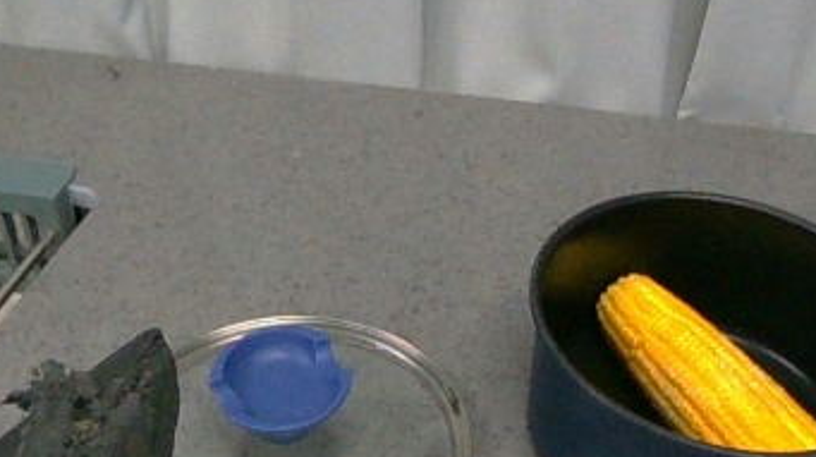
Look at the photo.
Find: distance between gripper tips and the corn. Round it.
0.32 meters.
